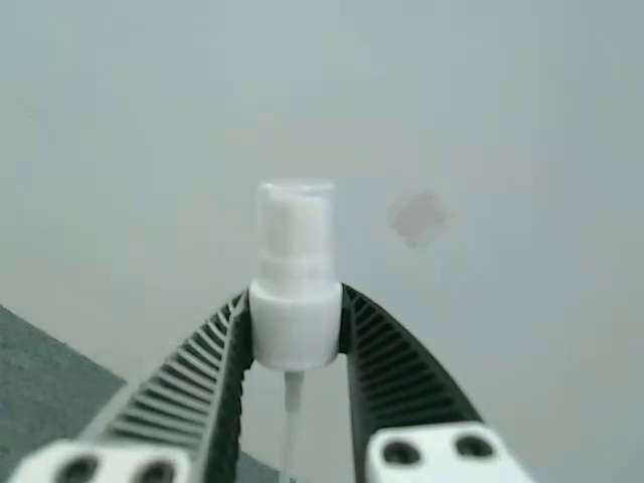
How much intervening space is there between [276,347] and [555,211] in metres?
0.534

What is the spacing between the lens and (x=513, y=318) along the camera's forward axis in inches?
23.30

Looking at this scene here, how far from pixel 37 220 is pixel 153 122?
6.97 inches

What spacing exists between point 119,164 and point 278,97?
193mm

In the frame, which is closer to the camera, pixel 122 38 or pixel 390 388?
pixel 390 388

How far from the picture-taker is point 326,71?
1.602ft

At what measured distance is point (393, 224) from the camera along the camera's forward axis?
0.545 meters

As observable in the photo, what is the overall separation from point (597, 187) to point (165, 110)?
0.509 m

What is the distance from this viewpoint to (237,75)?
47.9 cm

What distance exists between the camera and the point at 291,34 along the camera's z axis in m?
0.477

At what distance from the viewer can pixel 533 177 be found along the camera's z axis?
539 millimetres

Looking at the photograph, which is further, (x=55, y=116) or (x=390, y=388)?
(x=55, y=116)

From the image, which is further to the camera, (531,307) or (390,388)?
(531,307)

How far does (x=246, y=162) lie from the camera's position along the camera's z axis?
512 millimetres

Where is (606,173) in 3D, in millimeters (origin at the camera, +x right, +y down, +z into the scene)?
(341, -86, 542)

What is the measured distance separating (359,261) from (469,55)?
257mm

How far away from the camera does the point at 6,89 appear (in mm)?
474

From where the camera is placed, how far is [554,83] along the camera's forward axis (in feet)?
1.632

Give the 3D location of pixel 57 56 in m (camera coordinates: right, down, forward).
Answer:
(-0.271, -0.195, 0.470)

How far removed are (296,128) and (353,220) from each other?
126 millimetres

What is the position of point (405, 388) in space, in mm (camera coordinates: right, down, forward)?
(17, 28, 88)
